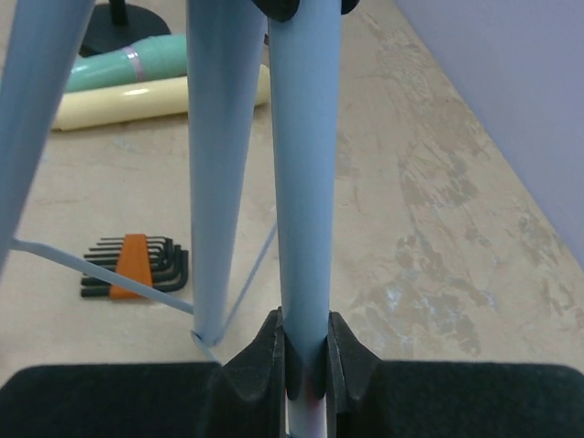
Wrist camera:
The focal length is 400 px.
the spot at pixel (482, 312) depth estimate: 14.3 inches
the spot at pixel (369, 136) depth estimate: 18.6 inches
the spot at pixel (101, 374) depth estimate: 1.4 inches
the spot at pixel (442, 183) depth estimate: 17.8 inches
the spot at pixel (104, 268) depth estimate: 11.1 inches
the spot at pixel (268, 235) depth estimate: 14.4 inches
